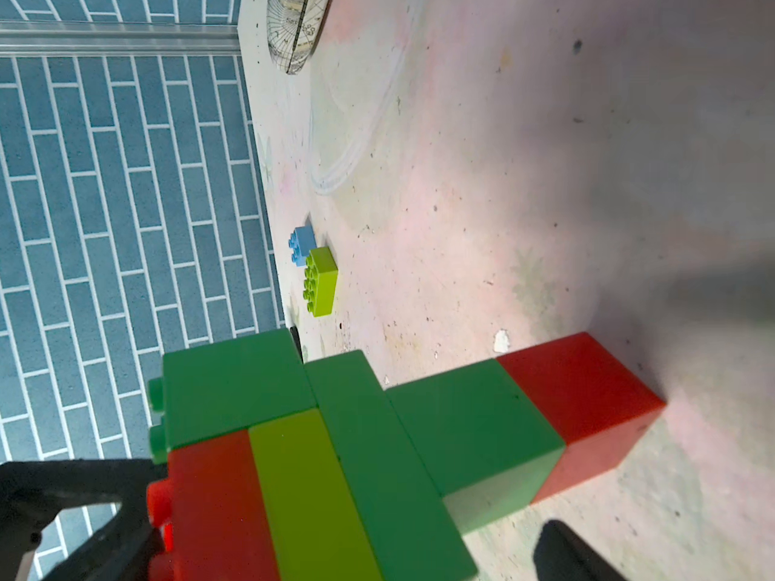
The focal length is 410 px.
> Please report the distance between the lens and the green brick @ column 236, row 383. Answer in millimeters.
108
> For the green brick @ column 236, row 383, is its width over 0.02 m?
yes
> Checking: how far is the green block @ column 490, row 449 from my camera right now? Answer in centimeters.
10
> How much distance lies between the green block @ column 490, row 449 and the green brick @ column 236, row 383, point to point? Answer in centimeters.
7
